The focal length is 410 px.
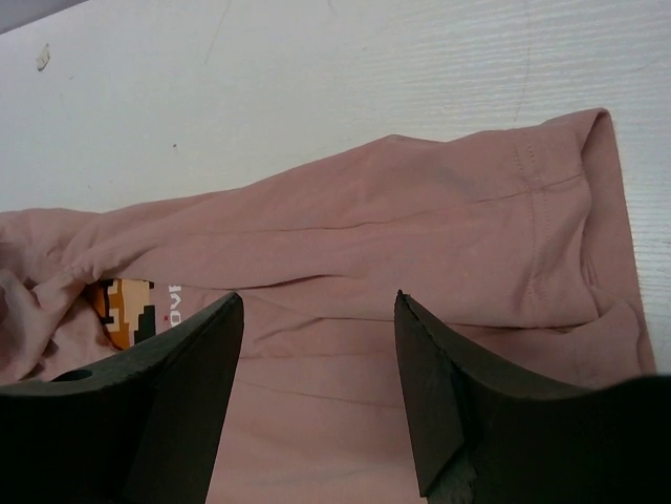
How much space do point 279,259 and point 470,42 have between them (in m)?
0.175

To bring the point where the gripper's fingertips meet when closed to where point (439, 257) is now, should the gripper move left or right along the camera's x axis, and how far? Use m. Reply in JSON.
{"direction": "right", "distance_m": 0.061}

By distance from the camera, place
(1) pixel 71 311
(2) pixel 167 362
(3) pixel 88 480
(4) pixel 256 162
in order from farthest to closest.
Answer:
1. (1) pixel 71 311
2. (4) pixel 256 162
3. (2) pixel 167 362
4. (3) pixel 88 480

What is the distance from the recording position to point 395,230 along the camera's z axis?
0.234 meters

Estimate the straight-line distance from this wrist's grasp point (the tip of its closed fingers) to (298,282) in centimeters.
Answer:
11.6

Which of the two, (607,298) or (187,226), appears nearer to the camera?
(607,298)

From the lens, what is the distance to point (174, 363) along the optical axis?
8.6 cm

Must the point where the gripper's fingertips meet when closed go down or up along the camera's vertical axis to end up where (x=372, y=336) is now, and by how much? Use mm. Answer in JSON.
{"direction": "down", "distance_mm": 31}

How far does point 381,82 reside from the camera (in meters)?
0.264

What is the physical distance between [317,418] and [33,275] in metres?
0.331

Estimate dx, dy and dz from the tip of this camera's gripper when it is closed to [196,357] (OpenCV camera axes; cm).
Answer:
(-2.7, 0.7, -5.0)

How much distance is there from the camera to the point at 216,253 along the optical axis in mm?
298

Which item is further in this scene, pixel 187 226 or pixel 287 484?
pixel 187 226

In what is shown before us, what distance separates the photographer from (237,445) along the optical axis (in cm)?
28.4

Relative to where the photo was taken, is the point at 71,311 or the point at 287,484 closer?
the point at 287,484

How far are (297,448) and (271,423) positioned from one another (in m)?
0.025

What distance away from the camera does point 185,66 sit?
35.4 cm

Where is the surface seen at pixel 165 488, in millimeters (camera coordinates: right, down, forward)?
(-35, 47, 83)

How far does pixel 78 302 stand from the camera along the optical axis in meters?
0.379

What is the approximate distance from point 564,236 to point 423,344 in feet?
0.395

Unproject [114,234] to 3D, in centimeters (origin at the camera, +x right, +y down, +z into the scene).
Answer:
(-19.2, -2.0, 35.5)

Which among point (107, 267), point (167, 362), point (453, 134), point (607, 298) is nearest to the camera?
point (167, 362)

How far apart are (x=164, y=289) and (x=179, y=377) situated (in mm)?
271

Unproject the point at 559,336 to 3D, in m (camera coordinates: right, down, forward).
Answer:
(0.102, 0.036, 0.186)

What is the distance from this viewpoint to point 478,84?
0.770 feet

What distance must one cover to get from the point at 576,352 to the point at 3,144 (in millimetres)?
635

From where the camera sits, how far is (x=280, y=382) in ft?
0.898
